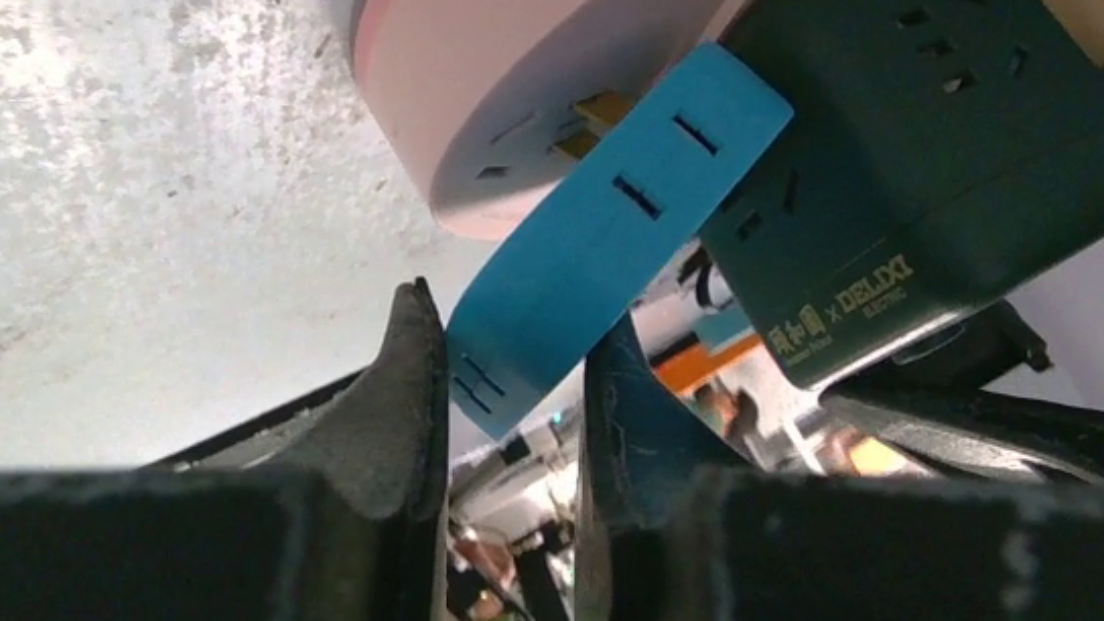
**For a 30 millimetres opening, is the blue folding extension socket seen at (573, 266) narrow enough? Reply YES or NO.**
YES

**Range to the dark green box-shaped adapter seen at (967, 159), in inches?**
4.9 inches

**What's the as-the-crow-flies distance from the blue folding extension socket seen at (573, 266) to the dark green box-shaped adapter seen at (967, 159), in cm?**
6.1 centimetres

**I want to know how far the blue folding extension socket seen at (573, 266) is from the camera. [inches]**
4.3 inches

